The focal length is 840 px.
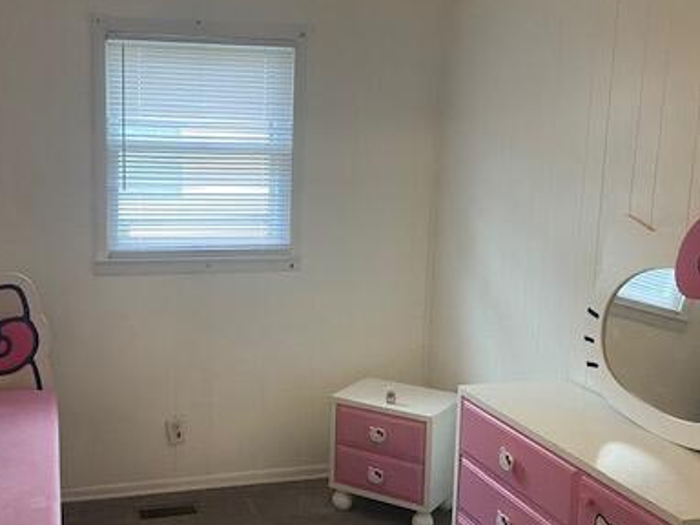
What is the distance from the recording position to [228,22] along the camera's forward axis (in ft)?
11.2

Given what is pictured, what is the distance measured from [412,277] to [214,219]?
3.20 ft

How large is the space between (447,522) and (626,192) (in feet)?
5.08

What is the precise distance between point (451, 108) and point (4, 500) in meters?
2.47

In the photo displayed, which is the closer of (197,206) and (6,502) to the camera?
(6,502)

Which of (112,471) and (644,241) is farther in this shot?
(112,471)

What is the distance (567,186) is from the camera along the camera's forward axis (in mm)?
2989

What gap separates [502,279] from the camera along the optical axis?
3400 millimetres

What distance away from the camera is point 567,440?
7.99 feet

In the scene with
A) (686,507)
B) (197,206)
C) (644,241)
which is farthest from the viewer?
(197,206)

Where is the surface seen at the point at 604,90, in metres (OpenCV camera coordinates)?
(0.81, -0.55, 2.80)

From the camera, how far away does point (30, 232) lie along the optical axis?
3255 mm

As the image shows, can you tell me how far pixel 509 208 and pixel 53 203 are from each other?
5.89ft

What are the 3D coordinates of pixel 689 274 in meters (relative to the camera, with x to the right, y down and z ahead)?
(0.92, 0.03, 2.42)

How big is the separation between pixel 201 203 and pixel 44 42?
890mm

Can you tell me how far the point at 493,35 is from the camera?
11.2 ft

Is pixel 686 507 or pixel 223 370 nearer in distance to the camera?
pixel 686 507

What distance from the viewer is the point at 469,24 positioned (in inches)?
142

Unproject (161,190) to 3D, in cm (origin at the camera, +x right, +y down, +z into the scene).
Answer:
(-78, -30, 343)

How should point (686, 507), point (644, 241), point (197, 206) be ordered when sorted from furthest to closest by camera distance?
point (197, 206) → point (644, 241) → point (686, 507)

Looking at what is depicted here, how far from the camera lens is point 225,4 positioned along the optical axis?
3.41m

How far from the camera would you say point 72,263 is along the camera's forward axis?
3332mm

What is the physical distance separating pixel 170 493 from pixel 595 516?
1.96 meters
